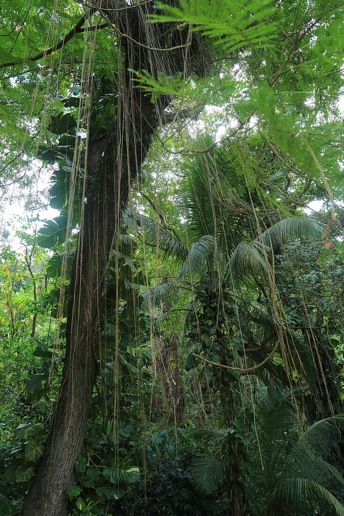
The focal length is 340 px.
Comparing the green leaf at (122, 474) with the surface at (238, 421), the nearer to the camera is the green leaf at (122, 474).
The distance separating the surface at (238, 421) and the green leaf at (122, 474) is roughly 1.87 m.
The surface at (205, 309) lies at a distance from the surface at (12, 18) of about 4.62 m.
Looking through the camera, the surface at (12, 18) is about 3.72 m away.
